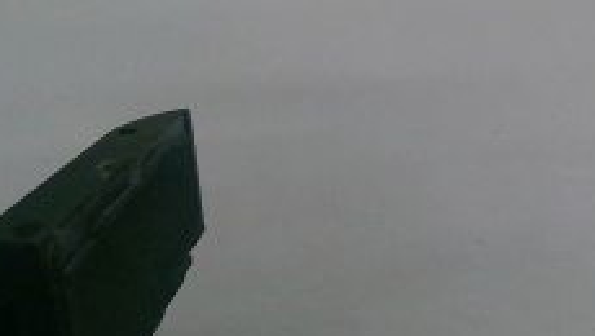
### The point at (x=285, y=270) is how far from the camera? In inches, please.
The point at (x=285, y=270) sits about 5.5 inches away.

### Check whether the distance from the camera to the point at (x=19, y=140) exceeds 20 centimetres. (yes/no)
no

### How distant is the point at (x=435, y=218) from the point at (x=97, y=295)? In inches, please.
I'd say 3.8 inches.

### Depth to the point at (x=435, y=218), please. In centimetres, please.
Somewhere near 14.7 centimetres.

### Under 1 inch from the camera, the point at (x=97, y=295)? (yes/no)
no

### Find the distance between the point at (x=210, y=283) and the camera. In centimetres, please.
I'd say 13.8 centimetres.

